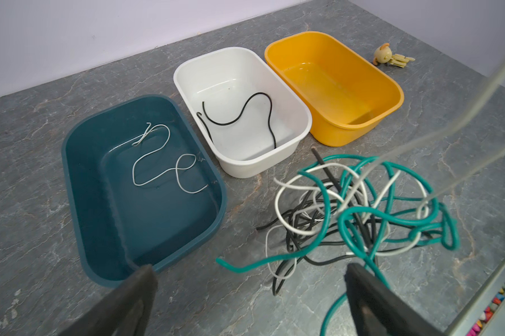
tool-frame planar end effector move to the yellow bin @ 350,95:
Right by 22.4 centimeters; up by 3.4 centimeters
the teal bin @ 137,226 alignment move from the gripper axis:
Left by 15.2 centimeters; down by 10.5 centimeters
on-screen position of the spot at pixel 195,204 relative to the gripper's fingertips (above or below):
Above
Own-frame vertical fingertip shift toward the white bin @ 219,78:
Up
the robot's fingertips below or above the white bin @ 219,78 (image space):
Below
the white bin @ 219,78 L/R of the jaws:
Left
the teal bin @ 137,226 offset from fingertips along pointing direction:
15.0 centimeters
